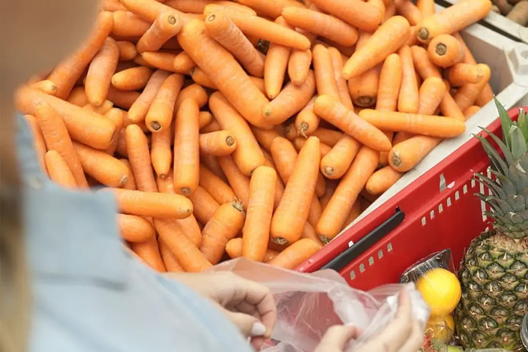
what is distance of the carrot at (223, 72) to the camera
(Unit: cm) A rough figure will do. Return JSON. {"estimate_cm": 125}
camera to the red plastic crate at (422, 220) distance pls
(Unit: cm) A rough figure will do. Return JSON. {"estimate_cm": 115}
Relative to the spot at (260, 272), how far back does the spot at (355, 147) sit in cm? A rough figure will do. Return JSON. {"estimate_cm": 28}
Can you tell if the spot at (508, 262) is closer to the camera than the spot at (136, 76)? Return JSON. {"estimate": true}
